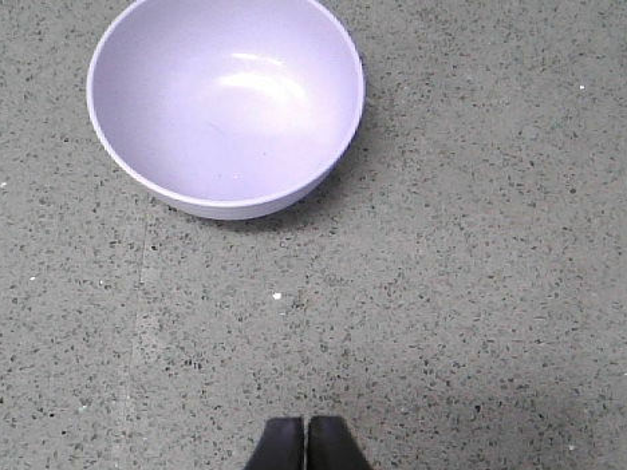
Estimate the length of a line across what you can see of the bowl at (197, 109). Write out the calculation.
Actual size: about 13.0 cm
Endpoints: (89, 109), (362, 109)
Size in the image = 362 - 89 = 273 px
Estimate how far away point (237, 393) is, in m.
0.332
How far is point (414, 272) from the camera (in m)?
0.356
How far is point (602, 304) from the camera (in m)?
0.352
